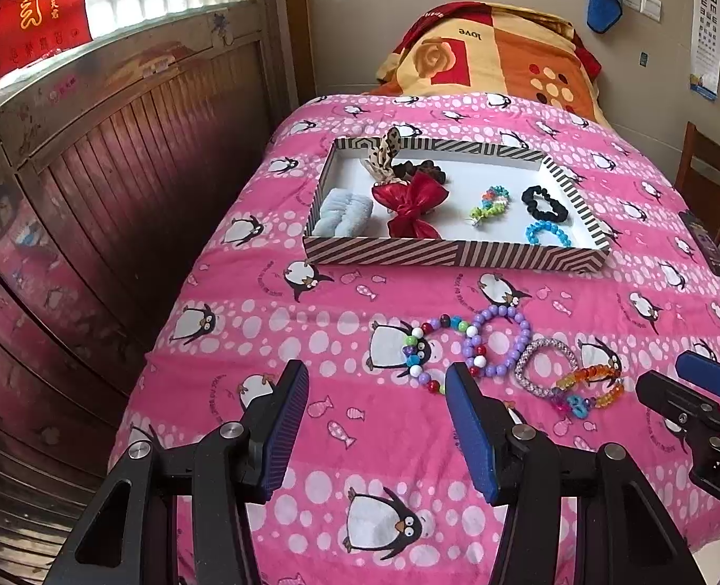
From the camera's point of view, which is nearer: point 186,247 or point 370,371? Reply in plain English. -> Point 370,371 is closer to the camera.
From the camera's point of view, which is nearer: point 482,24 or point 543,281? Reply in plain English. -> Point 543,281 is closer.
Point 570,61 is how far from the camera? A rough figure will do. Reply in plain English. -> Roughly 54 centimetres from the viewpoint.
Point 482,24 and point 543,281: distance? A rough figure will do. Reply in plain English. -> Just about 71 centimetres.
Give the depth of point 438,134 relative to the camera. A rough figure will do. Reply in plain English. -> Looks like 50 centimetres.
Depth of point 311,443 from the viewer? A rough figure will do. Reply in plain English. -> Around 21 centimetres.
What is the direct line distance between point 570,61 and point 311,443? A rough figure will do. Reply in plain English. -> Somewhere around 96 centimetres.
